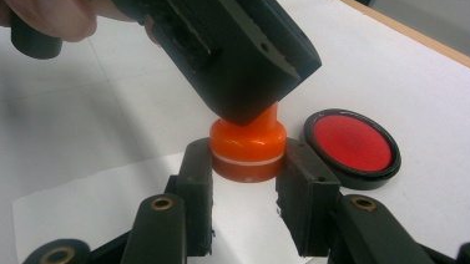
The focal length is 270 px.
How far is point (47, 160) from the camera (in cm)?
16.7
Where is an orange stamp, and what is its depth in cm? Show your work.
Location: (248, 148)
Edge pixels: (212, 157), (286, 138)
Apparent span = √((286 - 212)² + (157 - 138)²) = 76 px
Actual span ≈ 2.2 cm
Depth = focal length × actual span / apparent span = 270 × 2.2 / 76 = 7.8 cm
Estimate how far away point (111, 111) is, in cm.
20.1
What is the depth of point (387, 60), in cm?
30.9
